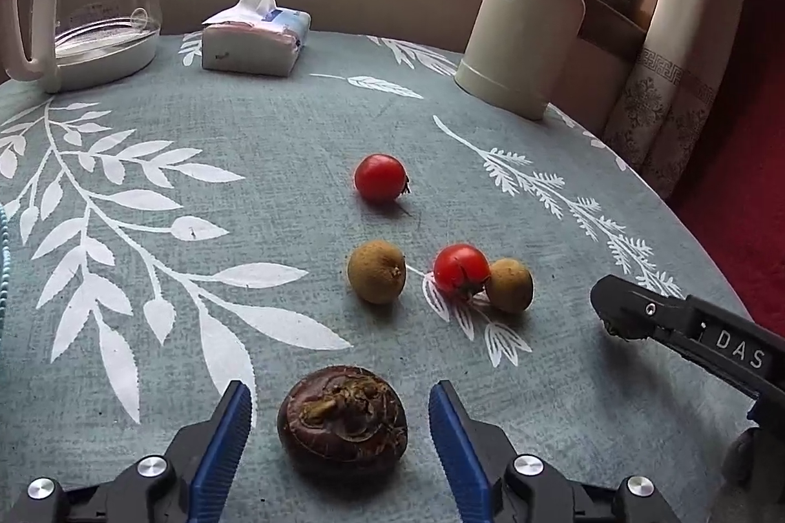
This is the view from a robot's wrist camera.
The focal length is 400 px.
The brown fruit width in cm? 2.6 cm
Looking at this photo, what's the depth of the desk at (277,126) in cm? 26.4 cm
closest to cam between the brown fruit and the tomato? the brown fruit
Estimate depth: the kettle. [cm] 25.4 cm
